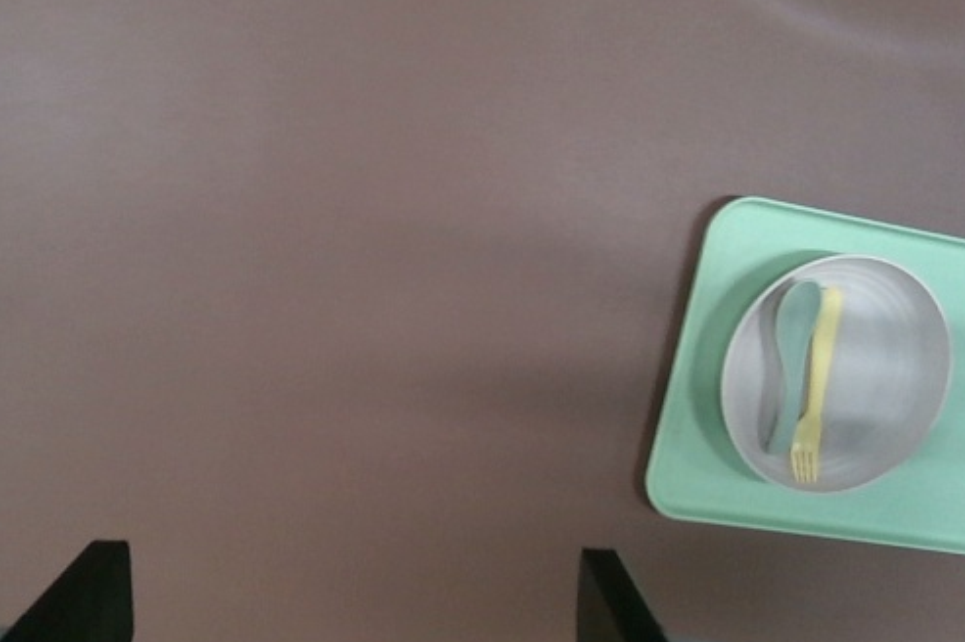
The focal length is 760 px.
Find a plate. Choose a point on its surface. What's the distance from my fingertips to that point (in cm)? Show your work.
Where the fingertips would meet: pixel (355, 590), depth ≈ 16.4 cm
Plate: pixel (895, 355), depth ≈ 61.3 cm
Ahead = object depth - fingertip depth = 61.3 - 16.4 = 44.9 cm
Right of the fingertips ≈ 41.1 cm
Down from the fingertips ≈ -2.0 cm
Straight-line distance = √(ahead² + right² + down²) = √(44.9² + 41.1² + (-2.0)²) = 60.9 cm
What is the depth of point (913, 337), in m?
0.612
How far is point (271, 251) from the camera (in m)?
0.553
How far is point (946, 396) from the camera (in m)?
0.615
